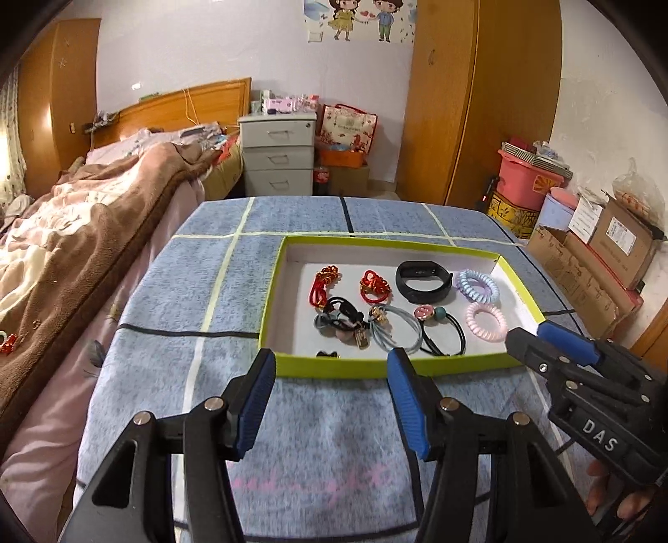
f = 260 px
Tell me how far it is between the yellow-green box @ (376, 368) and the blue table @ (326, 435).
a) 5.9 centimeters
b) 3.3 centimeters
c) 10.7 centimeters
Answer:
a) 5.9 centimeters
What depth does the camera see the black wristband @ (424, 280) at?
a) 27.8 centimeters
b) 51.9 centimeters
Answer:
a) 27.8 centimeters
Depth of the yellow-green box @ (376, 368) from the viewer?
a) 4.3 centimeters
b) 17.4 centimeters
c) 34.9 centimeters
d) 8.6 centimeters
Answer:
b) 17.4 centimeters
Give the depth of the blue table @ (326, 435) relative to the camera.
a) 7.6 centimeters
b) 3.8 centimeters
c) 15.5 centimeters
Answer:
c) 15.5 centimeters
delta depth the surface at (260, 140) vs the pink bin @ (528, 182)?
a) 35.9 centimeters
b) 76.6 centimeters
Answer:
a) 35.9 centimeters
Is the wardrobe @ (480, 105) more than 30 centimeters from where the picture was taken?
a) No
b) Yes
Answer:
b) Yes
